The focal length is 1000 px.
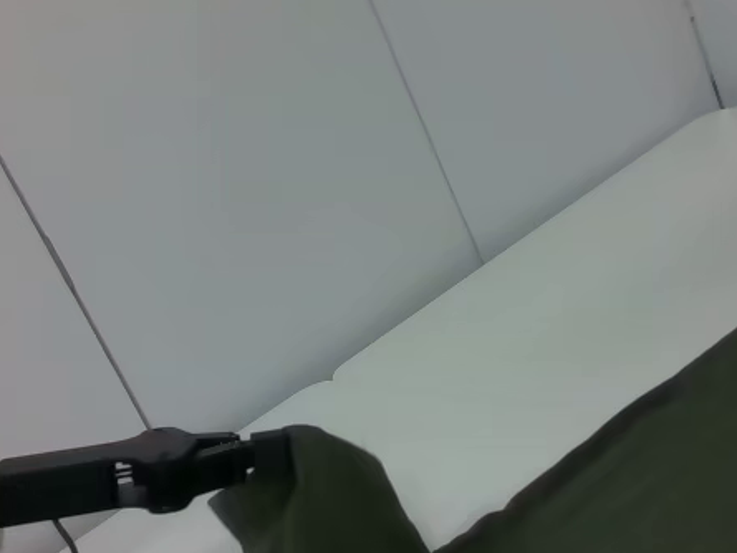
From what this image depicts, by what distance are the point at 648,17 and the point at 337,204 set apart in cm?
44.9

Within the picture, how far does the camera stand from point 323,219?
0.954 meters

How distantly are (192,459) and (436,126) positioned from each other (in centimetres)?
61.3

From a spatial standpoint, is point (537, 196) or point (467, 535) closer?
point (467, 535)

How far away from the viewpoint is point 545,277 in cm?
89.9

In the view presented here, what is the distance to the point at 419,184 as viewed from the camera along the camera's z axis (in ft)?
3.334

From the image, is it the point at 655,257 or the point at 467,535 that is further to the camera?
the point at 655,257

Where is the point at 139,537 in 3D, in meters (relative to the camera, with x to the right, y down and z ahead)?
(-0.169, 0.193, 0.741)

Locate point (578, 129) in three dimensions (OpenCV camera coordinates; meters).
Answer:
(0.232, -0.162, 1.118)

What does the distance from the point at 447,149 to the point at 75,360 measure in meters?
0.434

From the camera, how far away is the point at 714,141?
107.0 cm

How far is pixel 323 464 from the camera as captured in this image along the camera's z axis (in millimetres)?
492

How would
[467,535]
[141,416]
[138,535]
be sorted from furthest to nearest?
[141,416], [138,535], [467,535]

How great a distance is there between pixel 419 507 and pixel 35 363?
1.212 feet

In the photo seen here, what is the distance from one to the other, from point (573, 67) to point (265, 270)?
1.416 ft

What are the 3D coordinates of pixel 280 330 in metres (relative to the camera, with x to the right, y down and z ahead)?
(-0.082, 0.050, 0.927)

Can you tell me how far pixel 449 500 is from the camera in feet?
1.932

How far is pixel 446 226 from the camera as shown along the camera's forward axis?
3.394 feet

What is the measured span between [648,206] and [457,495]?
469mm

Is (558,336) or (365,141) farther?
(365,141)

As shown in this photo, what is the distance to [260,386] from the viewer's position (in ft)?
2.998

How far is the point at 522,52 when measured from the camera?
3.517ft

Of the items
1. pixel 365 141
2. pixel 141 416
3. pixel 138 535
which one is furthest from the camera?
pixel 365 141
